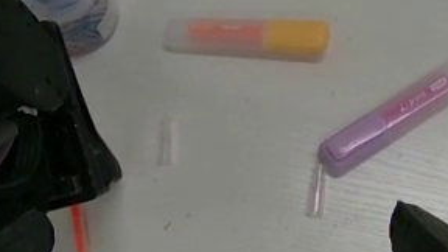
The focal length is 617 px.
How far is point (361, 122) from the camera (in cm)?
40.4
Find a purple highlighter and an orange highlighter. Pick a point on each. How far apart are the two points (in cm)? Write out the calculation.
Purple highlighter: at (397, 117), depth ≈ 40.2 cm
Orange highlighter: at (249, 38), depth ≈ 43.3 cm
Difference across the image ≈ 11.2 cm
Depth difference = 43.3 − 40.2 = 3.1 cm
Distance = √(difference across the image² + depth difference²) = √(11.2² + 3.1²) = 11.6 cm
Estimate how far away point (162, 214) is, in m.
0.41
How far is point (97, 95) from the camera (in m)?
0.45
